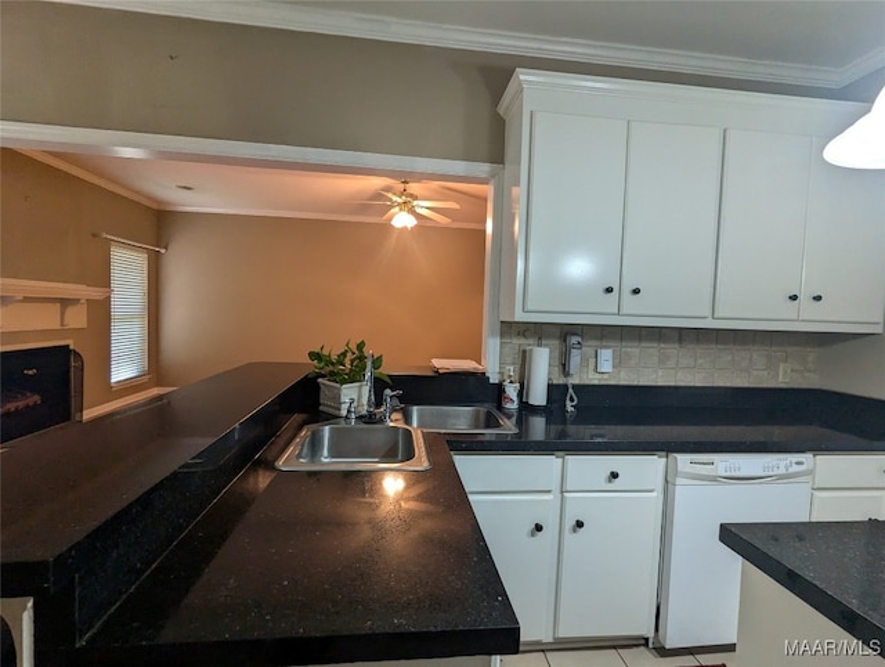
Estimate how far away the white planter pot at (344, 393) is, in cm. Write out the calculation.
Edges: (318, 396), (367, 396)
True size ≈ 21.5 cm
Apparent size = 367 − 318 = 49 px
Focal length ≈ 460 px
Distance from the camera = focal length × true size / apparent size = 460 × 21.5 / 49 = 201.8 cm
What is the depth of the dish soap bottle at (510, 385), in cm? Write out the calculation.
Edges: (512, 365), (509, 410)
True size ≈ 21.9 cm
Apparent size = √((512 − 509)² + (410 − 365)²) = 45 px
Distance from the camera = focal length × true size / apparent size = 460 × 21.9 / 45 = 223.9 cm
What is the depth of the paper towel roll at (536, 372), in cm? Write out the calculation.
Edges: (538, 346), (534, 406)
True size ≈ 29.6 cm
Apparent size = √((538 − 534)² + (406 − 346)²) = 60 px
Distance from the camera = focal length × true size / apparent size = 460 × 29.6 / 60 = 226.9 cm
